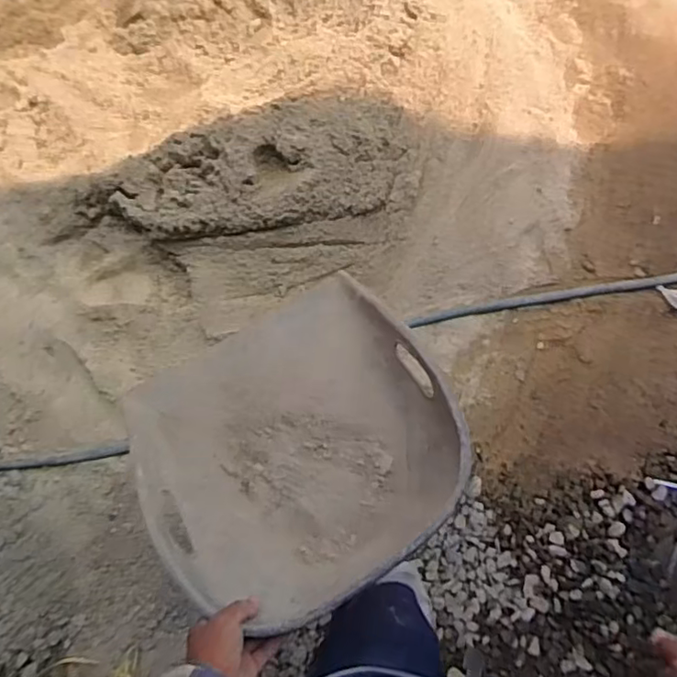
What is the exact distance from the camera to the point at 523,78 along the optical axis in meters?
1.73

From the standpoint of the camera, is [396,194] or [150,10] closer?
[396,194]

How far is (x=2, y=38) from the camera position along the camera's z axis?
1.94m

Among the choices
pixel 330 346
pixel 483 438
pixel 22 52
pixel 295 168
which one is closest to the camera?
pixel 330 346

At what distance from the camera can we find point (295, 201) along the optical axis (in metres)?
1.31

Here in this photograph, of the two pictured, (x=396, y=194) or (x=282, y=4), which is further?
(x=282, y=4)

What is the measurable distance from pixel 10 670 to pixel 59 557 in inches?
9.53

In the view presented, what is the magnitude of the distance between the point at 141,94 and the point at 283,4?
18.82 inches

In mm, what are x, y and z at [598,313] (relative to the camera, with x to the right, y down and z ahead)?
(656, -64, 1549)

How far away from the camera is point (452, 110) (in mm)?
1538

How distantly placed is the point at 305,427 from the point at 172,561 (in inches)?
9.33

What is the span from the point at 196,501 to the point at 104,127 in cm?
113.3

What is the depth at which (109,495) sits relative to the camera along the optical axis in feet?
4.40

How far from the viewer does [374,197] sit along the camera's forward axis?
138.3cm

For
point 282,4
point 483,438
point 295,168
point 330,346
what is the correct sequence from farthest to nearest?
point 282,4
point 483,438
point 295,168
point 330,346

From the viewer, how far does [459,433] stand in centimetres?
69.9

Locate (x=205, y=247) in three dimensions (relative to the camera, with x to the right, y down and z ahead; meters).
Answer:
(-0.289, -0.198, 1.331)

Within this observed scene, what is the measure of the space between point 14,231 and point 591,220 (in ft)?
4.71

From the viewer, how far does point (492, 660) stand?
1.32m

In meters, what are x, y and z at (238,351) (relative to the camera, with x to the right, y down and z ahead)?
(-0.141, 0.019, 0.871)

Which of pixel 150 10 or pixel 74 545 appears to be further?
pixel 150 10

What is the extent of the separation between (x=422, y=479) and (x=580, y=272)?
101.5cm

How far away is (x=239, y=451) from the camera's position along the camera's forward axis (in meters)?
0.82
